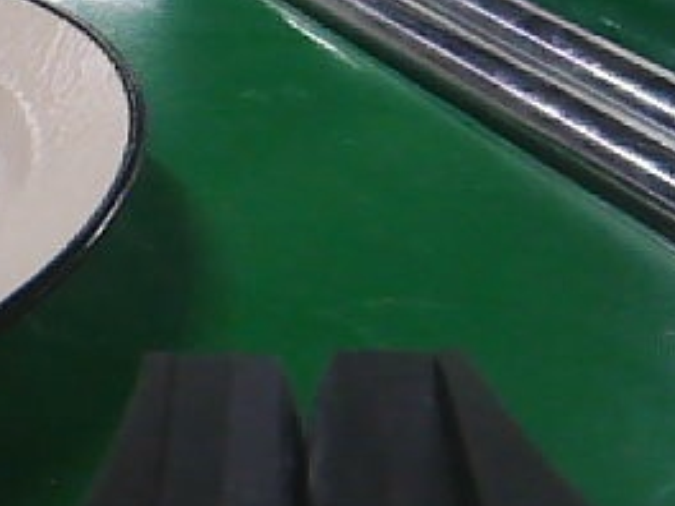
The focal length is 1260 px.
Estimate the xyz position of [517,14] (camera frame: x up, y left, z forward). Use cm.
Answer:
(9.5, -7.2, 50.1)

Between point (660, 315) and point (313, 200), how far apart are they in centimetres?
10.7

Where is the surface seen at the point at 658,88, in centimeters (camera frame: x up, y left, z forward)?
(5.9, -11.5, 45.8)

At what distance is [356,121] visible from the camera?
0.428 m

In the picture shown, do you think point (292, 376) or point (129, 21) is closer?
point (292, 376)

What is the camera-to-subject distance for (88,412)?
31.6 centimetres

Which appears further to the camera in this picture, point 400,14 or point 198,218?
point 400,14

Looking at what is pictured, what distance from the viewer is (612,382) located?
13.07 inches

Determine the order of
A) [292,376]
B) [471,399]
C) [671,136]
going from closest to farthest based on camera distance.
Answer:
[471,399] < [292,376] < [671,136]

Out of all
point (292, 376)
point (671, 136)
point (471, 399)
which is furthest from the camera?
point (671, 136)

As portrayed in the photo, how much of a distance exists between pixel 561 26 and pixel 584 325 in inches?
7.19

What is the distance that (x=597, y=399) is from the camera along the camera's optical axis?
1.073 ft

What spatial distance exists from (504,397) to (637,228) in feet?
0.295

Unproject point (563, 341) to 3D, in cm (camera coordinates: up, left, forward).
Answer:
(-2.3, -6.0, 34.3)

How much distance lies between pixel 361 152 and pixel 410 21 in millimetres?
102

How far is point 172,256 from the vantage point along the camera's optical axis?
366 millimetres

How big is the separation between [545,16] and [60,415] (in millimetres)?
274

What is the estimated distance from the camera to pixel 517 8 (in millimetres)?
505

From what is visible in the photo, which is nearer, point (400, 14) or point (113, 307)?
point (113, 307)

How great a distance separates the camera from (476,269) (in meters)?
0.365

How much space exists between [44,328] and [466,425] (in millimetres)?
253

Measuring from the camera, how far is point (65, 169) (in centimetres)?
32.0

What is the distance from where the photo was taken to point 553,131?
0.433 m
